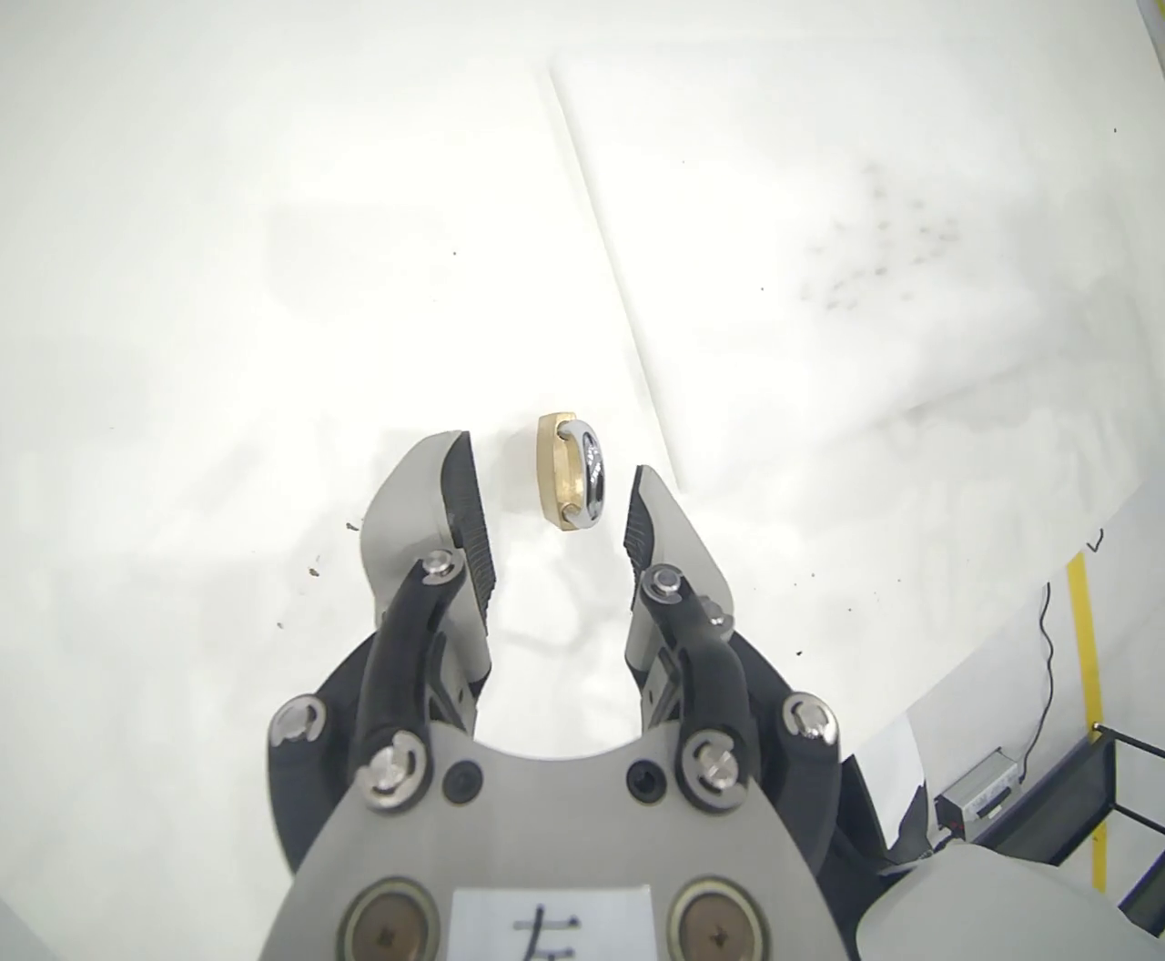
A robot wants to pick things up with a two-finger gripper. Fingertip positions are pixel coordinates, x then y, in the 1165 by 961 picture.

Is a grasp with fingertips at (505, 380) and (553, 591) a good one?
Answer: No

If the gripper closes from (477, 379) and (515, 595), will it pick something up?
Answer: No

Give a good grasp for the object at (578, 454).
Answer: [[519, 472], [608, 470]]

